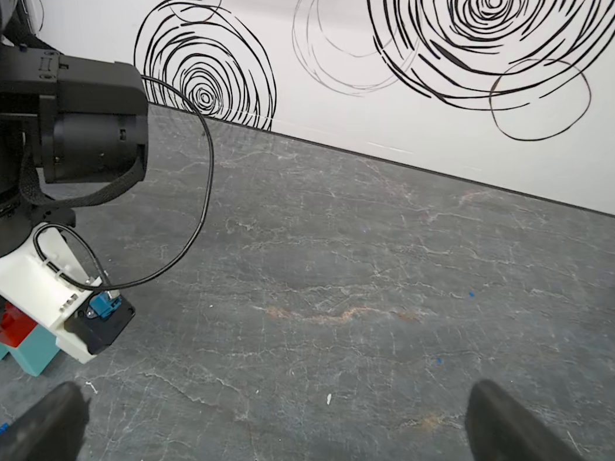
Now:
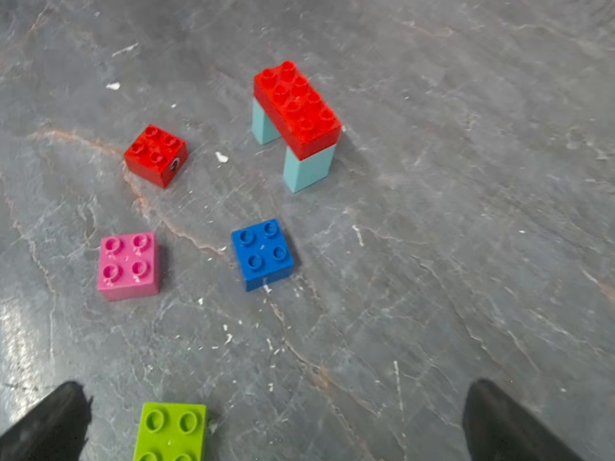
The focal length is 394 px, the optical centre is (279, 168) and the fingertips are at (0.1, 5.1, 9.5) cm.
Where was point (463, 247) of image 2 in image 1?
[174, 342]
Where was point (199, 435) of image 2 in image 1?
out of view
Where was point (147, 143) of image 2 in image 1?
out of view
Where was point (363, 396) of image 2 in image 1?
out of view
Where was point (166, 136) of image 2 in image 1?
out of view
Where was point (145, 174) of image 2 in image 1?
out of view
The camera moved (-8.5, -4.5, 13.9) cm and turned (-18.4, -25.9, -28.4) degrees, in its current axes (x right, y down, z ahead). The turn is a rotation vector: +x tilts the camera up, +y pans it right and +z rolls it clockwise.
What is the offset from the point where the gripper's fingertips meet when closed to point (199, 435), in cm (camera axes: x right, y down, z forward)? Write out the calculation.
Match in image 1: out of view, so can't triangulate
Depth ≈ 19.2 cm
Right of the camera ≈ -3.9 cm
Down from the camera ≈ 12.2 cm
Offset = (right, down, depth) − fingertips = (-3.9, 12.2, 19.2) − (0.1, 5.1, 9.5) = (-4.0, 7.1, 9.7) cm
Would the fingertips close on that exact spot? no
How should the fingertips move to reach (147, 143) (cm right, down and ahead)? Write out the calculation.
Match in image 1: out of view, so can't triangulate
Depth ≈ 28.4 cm
Right of the camera = (x − centre x) × depth ÷ focal length = (147 − 279) × 28.4 ÷ 394 = -9.5 cm
Down from the camera = (y − centre y) × depth ÷ focal length = (143 − 168) × 28.4 ÷ 394 = -1.8 cm
Offset = (right, down, depth) − fingertips = (-9.5, -1.8, 28.4) − (0.1, 5.1, 9.5) = (-9.6, -6.9, 18.9) cm
Would the fingertips close on that exact spot? no
